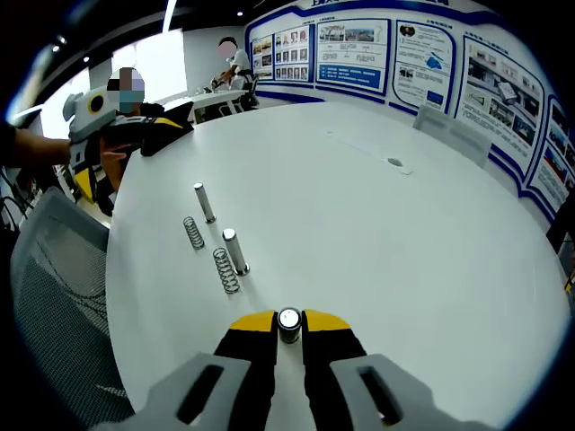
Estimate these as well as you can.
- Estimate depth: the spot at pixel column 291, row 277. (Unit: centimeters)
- It's about 18.6 cm away.
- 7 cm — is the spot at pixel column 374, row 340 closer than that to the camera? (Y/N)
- N
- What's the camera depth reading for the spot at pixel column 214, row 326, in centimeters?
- Roughly 14.5 cm from the viewpoint.
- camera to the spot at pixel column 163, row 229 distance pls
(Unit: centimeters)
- That's 23.2 cm.
